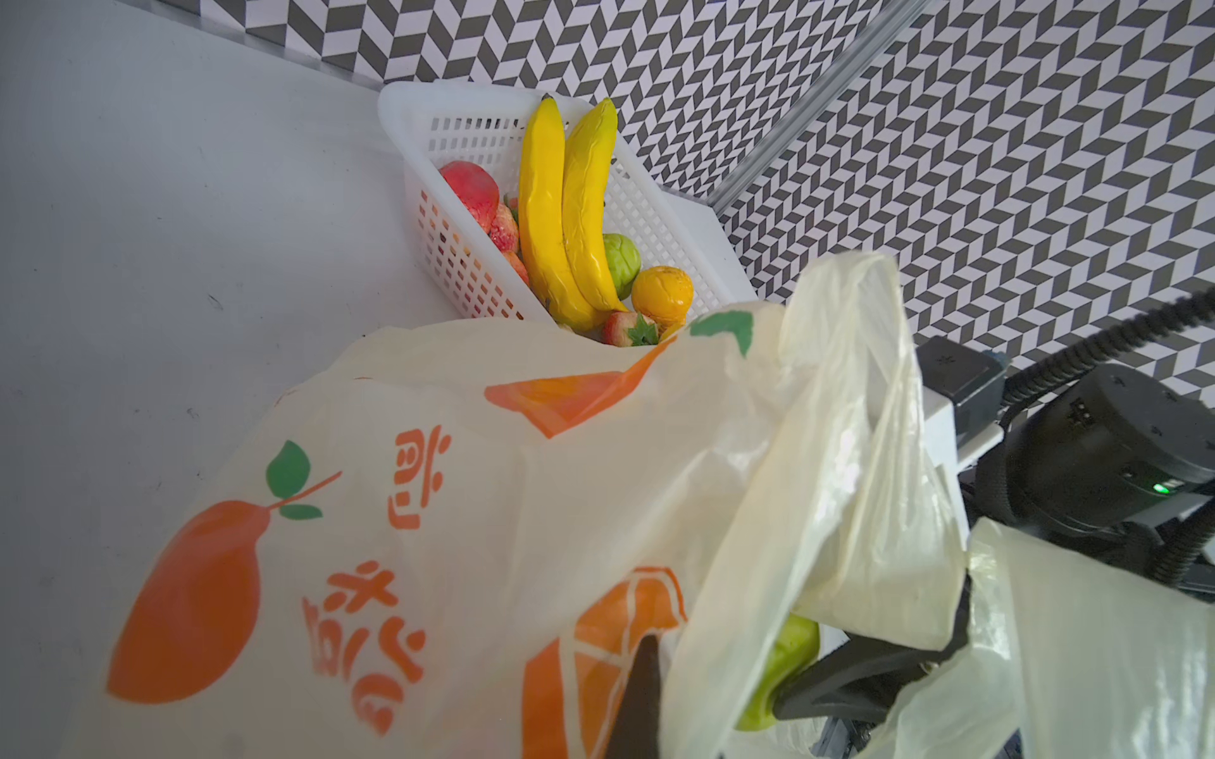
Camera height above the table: 30 centimetres
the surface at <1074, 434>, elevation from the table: 30 centimetres
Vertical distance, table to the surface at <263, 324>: 0 centimetres
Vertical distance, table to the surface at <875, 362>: 28 centimetres
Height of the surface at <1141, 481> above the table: 31 centimetres
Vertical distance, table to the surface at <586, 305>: 3 centimetres
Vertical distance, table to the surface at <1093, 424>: 30 centimetres
